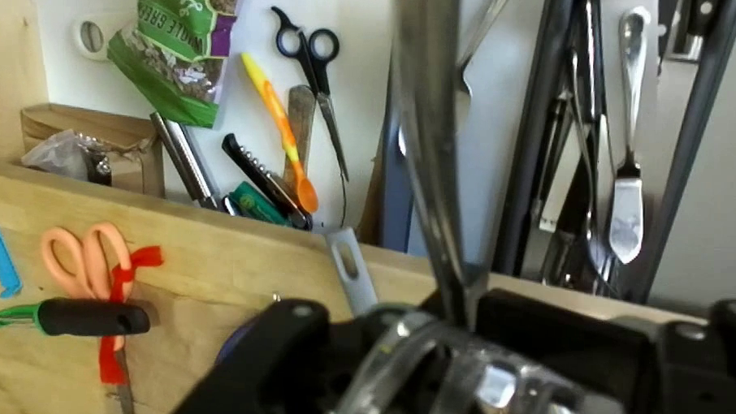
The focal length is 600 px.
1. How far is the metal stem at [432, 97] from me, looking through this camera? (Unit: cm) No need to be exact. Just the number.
13
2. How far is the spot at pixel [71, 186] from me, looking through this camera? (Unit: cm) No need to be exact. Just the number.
46
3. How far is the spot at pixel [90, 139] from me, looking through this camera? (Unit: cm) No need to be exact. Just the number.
60
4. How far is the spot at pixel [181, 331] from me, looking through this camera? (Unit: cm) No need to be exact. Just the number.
45
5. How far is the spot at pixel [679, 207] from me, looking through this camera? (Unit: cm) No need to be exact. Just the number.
48
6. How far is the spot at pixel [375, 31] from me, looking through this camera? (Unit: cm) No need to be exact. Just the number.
53
